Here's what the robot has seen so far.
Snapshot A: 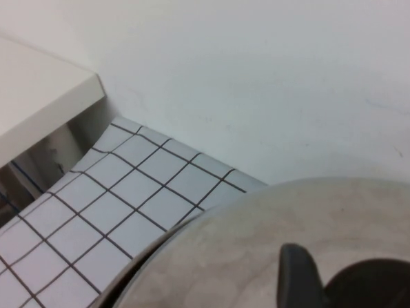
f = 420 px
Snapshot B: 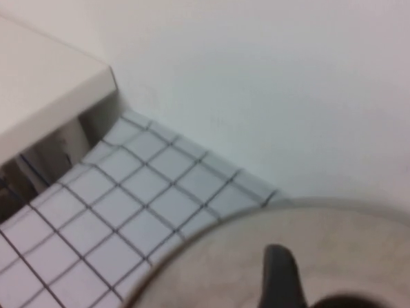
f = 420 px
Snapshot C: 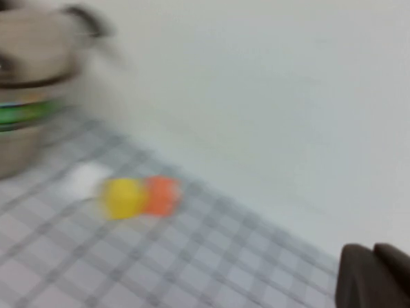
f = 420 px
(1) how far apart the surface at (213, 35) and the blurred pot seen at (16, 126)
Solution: 27.2 cm
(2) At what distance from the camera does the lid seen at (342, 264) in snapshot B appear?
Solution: 27.9 cm
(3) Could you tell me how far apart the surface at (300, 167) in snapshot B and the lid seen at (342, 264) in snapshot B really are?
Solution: 14.3 cm
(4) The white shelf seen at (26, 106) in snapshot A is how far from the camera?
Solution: 52.3 cm
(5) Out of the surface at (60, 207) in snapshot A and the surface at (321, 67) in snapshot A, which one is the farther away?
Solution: The surface at (60, 207) in snapshot A
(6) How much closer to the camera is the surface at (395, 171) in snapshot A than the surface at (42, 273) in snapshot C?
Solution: 9.8 cm
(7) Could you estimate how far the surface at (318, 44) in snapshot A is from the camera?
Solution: 29.7 cm
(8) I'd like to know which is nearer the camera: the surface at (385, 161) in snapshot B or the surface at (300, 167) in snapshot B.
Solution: The surface at (385, 161) in snapshot B
